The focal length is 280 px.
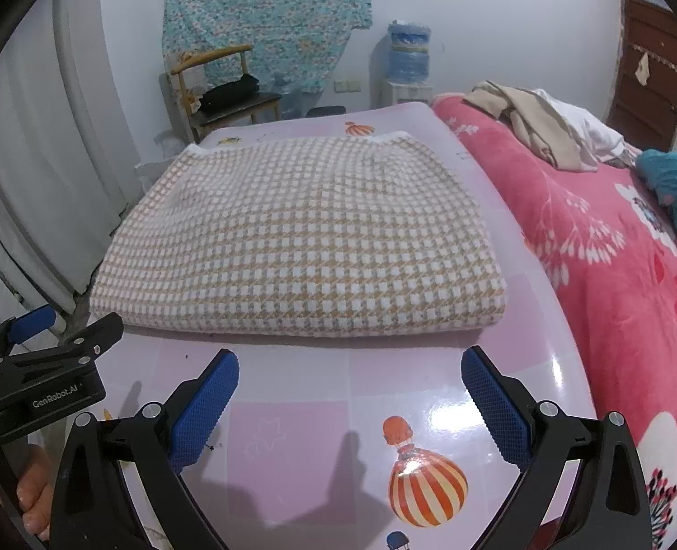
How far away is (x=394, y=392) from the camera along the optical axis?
20.2 cm

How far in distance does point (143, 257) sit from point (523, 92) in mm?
816

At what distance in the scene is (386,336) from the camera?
0.768 ft

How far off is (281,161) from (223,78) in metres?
1.75

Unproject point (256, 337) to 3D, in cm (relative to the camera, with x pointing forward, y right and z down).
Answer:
(24.3, -7.5, 5.7)

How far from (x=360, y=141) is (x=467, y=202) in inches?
7.10

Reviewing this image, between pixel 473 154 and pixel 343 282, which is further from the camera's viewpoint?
pixel 473 154

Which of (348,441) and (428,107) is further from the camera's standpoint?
(428,107)

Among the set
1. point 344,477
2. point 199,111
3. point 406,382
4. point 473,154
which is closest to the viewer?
point 344,477

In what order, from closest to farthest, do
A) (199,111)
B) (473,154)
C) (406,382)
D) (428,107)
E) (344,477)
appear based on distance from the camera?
(344,477) < (406,382) < (473,154) < (428,107) < (199,111)

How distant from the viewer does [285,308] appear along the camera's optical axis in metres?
0.22

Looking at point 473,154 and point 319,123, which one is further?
point 319,123

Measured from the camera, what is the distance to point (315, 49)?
4.373 ft

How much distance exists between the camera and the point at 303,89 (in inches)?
59.34

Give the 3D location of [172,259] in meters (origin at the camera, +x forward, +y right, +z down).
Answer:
(0.265, -0.182, -0.017)

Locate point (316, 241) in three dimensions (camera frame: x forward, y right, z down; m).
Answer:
(0.235, -0.019, -0.028)

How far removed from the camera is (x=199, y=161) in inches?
15.00

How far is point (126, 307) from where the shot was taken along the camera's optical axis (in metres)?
0.24

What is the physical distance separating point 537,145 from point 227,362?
1.896 feet

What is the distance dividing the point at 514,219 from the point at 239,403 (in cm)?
37.5

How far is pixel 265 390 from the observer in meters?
0.21

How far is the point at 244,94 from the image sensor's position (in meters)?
1.09

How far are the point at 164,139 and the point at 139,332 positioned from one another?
1742mm
